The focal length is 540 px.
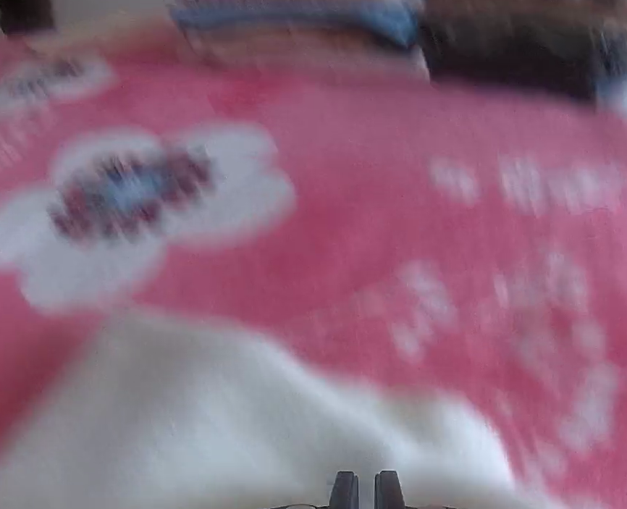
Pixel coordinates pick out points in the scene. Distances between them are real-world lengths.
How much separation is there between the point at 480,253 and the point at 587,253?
74 millimetres

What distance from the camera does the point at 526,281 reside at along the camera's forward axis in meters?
0.298

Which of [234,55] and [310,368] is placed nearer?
[310,368]

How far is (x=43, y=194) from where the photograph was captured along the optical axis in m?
0.416

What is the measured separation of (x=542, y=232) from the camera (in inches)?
13.27

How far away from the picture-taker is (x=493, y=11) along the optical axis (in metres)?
0.532

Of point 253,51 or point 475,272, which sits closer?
point 475,272

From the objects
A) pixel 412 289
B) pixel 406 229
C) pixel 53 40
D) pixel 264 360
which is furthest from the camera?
pixel 53 40

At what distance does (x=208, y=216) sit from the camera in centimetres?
37.3

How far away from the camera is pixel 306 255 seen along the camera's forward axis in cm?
32.8

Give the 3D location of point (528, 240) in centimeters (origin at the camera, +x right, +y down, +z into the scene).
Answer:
(13.8, -1.2, 33.0)

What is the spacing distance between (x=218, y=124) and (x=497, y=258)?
30.4 centimetres

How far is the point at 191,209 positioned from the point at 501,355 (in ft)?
0.773

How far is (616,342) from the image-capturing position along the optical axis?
25.4 centimetres

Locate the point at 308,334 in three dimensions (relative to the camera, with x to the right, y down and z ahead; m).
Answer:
(-0.003, 0.041, 0.274)

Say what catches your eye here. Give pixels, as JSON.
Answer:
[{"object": "white garment", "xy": [200, 425]}]

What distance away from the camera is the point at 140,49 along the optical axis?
0.737m

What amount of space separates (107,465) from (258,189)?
0.887 feet
